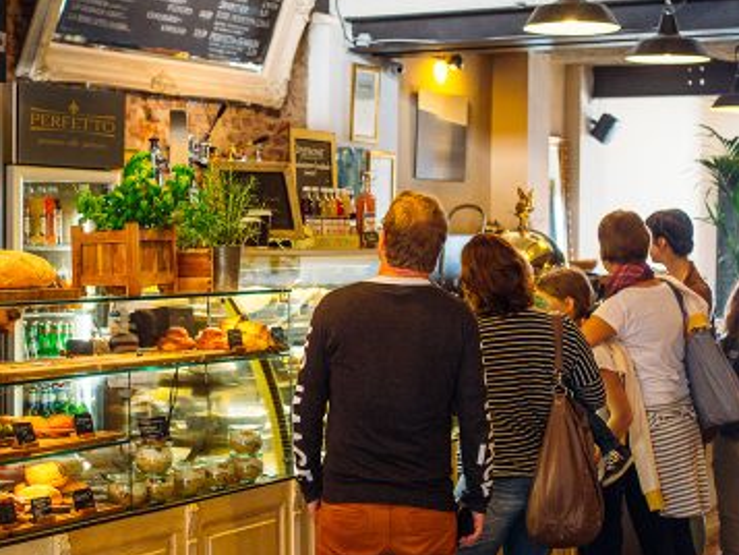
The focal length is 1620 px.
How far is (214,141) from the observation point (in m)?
8.78

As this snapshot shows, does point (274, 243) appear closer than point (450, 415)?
No

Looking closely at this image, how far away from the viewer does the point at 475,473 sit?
440 centimetres

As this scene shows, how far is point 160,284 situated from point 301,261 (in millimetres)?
1225

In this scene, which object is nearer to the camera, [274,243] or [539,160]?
[274,243]

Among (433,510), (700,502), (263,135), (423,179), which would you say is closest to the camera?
(433,510)

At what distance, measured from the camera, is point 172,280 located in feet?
16.1

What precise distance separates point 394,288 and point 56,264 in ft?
9.66

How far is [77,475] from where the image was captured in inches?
170

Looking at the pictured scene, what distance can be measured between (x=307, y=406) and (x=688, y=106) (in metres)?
13.0

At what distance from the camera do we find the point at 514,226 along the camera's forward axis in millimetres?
12366

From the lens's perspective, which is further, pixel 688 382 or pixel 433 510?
pixel 688 382

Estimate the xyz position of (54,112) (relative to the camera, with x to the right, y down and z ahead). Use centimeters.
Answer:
(-128, -67, 651)

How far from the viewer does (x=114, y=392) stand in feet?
14.6

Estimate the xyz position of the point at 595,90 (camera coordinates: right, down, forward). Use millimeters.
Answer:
(2058, -1711, 14925)

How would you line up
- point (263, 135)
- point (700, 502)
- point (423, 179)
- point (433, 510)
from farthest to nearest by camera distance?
point (423, 179), point (263, 135), point (700, 502), point (433, 510)

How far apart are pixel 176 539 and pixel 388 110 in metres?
6.45

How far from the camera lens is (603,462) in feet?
18.5

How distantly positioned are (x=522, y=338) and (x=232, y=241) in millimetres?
960

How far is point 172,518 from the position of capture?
14.7 feet

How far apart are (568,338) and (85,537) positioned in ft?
5.54

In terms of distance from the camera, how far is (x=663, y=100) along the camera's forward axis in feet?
53.4

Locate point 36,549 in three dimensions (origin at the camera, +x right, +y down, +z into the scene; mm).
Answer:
(-835, 683, 4014)
